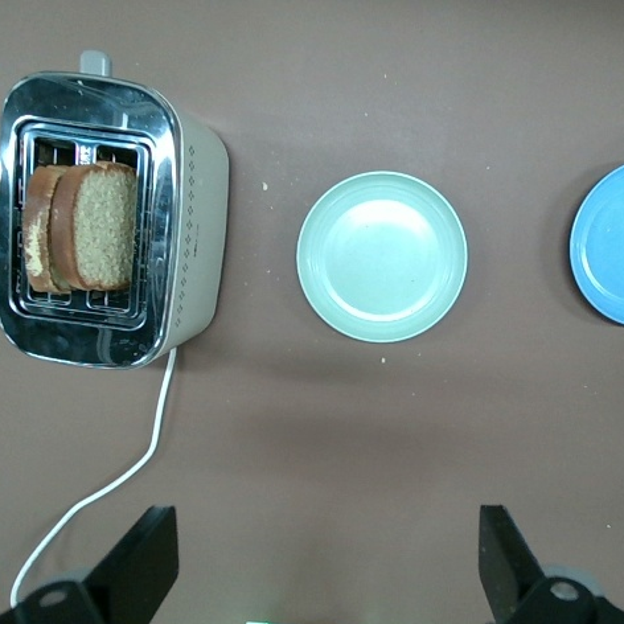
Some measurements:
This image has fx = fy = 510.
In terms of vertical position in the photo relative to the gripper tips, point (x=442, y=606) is further down.
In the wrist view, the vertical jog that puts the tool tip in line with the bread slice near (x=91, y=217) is 0.13 metres up.
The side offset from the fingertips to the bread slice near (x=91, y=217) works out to 0.21 metres left.
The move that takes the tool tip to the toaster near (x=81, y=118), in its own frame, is 0.22 metres left, 0.21 metres up and 0.27 metres forward.
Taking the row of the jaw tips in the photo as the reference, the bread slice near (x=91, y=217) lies above it.
